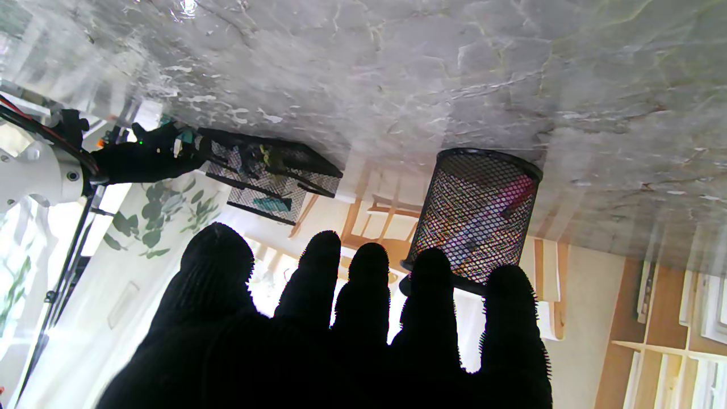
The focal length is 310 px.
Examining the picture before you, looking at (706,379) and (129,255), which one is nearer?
(706,379)

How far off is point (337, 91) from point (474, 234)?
0.141m

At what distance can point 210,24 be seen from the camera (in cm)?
17.3

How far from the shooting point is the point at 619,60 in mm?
108

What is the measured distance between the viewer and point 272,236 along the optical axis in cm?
80.7

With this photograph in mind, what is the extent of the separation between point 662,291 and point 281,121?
0.492 metres

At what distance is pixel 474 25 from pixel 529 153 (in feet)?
0.387

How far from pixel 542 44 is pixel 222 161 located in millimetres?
423

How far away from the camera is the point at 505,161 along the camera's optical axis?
21.9 cm

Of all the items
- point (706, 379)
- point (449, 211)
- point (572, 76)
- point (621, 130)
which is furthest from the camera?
point (706, 379)

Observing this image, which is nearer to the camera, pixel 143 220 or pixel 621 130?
pixel 621 130

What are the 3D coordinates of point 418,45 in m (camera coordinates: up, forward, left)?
(0.071, 0.135, -0.028)

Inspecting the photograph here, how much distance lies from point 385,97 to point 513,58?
81mm

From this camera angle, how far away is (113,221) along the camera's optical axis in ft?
3.483

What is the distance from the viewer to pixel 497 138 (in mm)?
199

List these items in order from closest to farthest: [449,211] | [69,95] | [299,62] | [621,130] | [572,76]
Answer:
[572,76] → [621,130] → [299,62] → [449,211] → [69,95]

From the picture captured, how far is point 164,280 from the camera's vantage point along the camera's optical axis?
3.001ft

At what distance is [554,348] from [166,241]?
1.051m

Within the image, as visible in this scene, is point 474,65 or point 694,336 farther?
point 694,336

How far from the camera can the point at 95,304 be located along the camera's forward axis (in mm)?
986

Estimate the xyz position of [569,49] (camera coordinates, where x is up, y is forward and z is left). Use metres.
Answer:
(0.058, 0.111, -0.078)

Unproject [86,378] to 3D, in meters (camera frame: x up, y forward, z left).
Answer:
(-0.482, 0.868, 0.766)

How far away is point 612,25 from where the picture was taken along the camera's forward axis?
9.7cm
